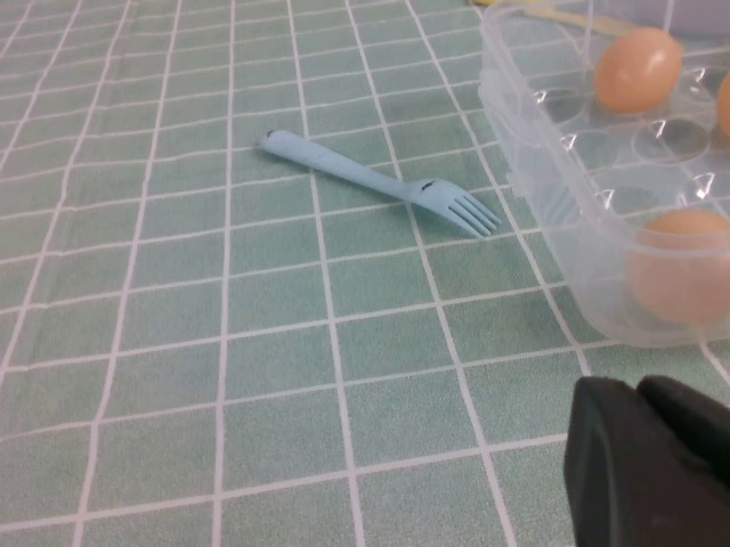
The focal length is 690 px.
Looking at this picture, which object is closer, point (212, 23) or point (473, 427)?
point (473, 427)

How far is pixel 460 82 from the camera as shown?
45.1 centimetres

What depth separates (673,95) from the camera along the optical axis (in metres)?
0.406

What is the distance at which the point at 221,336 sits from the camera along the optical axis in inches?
11.80

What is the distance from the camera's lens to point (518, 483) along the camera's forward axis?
23.4 centimetres

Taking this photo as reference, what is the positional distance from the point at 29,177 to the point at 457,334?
11.08 inches

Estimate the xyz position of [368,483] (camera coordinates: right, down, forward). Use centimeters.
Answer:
(0.1, 7.0, 23.9)

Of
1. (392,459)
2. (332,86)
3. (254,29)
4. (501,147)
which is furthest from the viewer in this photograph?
(254,29)

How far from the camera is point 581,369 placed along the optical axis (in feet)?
0.877

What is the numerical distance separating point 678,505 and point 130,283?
0.299m

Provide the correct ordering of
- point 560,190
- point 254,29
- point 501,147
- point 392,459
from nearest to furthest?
point 392,459 → point 560,190 → point 501,147 → point 254,29

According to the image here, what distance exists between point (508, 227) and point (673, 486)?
10.42 inches

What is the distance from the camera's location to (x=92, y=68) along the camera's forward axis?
1.715ft

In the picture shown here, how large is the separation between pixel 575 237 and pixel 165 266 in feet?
0.630

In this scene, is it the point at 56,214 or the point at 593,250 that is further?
the point at 56,214

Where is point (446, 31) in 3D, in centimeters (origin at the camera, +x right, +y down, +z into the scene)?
(5.8, -18.4, 51.5)

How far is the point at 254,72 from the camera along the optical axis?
492 mm

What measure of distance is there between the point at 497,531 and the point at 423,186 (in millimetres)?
180

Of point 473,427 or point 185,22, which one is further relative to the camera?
point 185,22

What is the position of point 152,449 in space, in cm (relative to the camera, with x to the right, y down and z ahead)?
(-8.0, 6.3, 25.9)

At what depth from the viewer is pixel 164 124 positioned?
1.466 feet

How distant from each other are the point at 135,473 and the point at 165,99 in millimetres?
298

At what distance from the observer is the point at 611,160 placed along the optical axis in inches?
14.33
